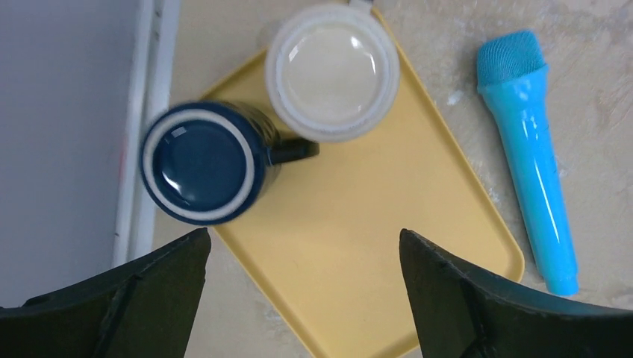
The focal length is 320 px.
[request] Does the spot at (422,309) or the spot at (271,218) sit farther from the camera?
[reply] the spot at (271,218)
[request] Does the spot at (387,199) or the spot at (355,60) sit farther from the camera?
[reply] the spot at (387,199)
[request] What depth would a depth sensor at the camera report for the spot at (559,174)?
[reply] 29.2 centimetres
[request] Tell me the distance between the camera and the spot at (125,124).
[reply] 30.4 centimetres
